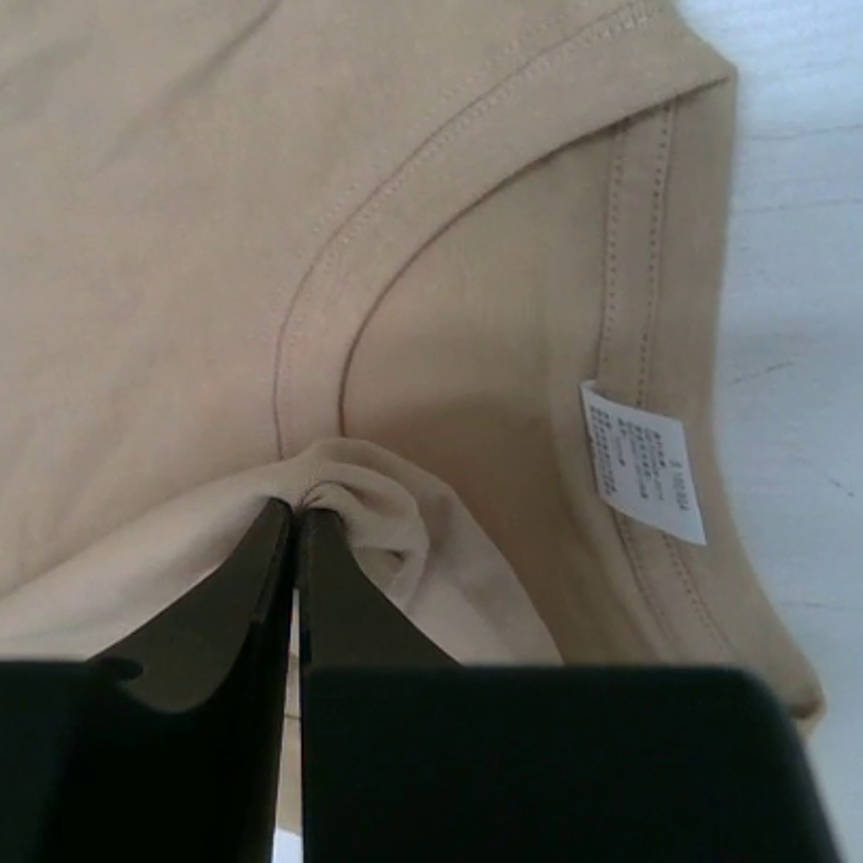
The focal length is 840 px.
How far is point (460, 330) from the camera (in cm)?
19.3
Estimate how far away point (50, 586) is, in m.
0.254
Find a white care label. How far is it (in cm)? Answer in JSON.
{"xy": [641, 460], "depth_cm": 18.1}
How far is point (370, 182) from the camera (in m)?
0.184
